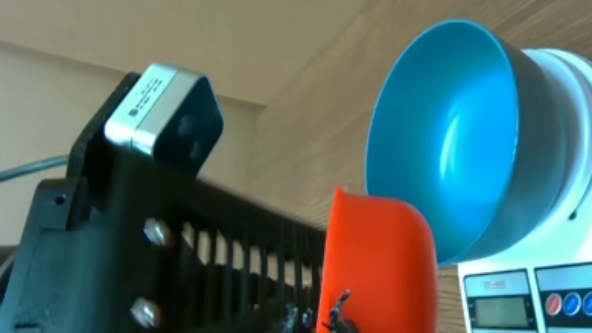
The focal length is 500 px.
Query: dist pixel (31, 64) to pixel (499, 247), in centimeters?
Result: 95.6 cm.
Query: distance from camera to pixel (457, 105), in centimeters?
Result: 38.6 cm.
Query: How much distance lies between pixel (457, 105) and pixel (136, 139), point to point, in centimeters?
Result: 28.0 cm.
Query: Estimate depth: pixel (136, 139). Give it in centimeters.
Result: 17.8 cm.
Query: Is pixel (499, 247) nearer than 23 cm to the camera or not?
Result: No.
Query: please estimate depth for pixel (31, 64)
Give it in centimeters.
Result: 97.2 cm.
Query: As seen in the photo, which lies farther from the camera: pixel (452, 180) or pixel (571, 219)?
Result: Pixel (452, 180).
